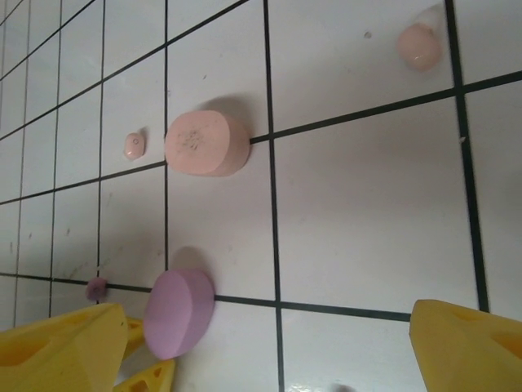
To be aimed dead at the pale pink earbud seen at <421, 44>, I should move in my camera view up.
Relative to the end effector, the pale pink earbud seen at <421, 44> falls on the right.
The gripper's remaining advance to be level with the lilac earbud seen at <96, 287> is 15.0 cm.
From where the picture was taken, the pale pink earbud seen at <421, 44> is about 14.1 cm away.
